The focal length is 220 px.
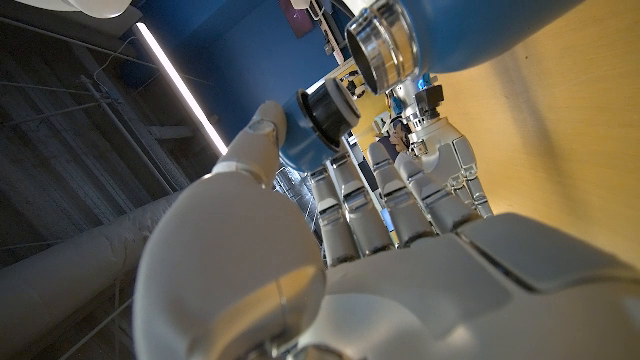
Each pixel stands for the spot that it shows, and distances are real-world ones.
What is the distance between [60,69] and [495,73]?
12.330ft

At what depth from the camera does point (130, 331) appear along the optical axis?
1.934 metres

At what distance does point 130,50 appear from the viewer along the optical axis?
281.8 cm

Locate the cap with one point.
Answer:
(322, 113)

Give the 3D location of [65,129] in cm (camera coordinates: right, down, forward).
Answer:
(-258.5, -57.7, 224.4)

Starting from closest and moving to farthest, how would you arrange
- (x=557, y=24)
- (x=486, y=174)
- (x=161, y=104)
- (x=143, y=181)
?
(x=557, y=24) < (x=486, y=174) < (x=143, y=181) < (x=161, y=104)

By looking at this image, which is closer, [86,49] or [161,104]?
[86,49]

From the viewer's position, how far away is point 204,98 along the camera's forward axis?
12.132ft

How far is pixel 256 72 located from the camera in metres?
3.582

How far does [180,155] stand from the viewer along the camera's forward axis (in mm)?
3407

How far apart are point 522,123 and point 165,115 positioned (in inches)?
162.11

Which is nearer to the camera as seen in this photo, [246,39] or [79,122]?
[79,122]

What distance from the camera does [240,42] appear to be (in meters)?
3.502

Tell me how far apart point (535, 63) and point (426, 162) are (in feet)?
0.577

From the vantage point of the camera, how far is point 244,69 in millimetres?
3588

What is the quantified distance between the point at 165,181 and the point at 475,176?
323.3 centimetres

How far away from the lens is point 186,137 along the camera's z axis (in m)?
3.575

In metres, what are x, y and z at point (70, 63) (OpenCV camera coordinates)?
(-2.746, -1.289, 2.433)
